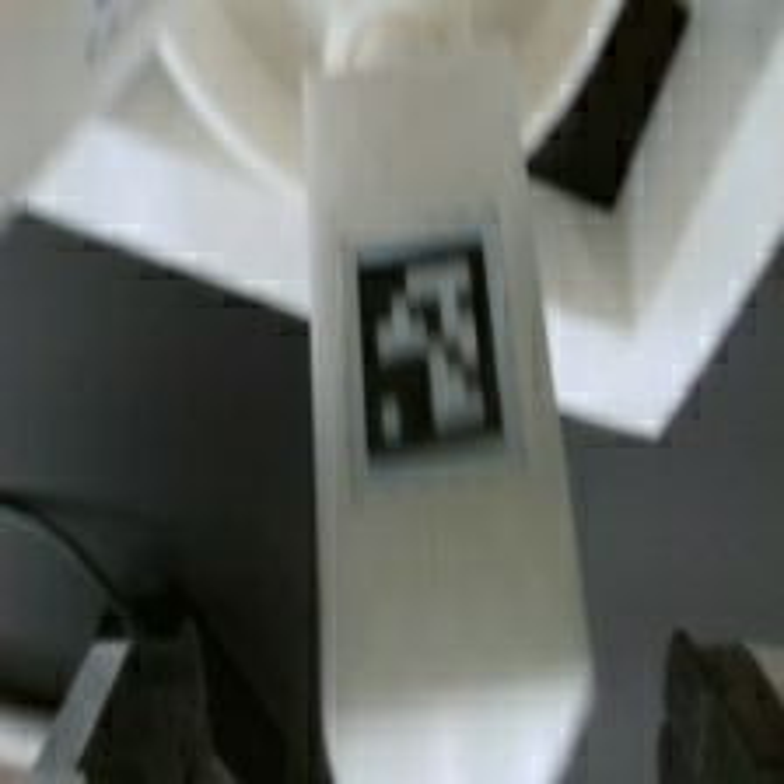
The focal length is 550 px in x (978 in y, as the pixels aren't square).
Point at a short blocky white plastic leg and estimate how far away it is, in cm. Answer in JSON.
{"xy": [439, 491], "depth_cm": 7.9}
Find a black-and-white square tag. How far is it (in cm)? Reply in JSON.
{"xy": [428, 344], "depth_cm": 8.4}
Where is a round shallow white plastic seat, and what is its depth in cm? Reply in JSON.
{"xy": [194, 124], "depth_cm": 12.9}
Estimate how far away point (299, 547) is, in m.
0.250
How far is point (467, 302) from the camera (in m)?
0.085
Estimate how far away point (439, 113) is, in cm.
9.2
